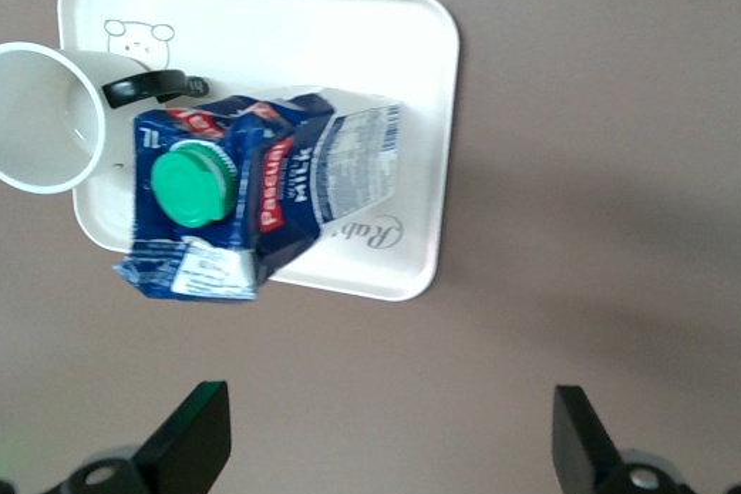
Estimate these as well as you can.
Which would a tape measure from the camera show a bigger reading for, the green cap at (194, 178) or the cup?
The cup.

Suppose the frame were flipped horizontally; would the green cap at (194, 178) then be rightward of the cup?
No.

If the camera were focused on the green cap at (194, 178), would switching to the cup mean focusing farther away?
Yes.

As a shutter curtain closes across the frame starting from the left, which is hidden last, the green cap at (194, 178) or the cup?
The green cap.

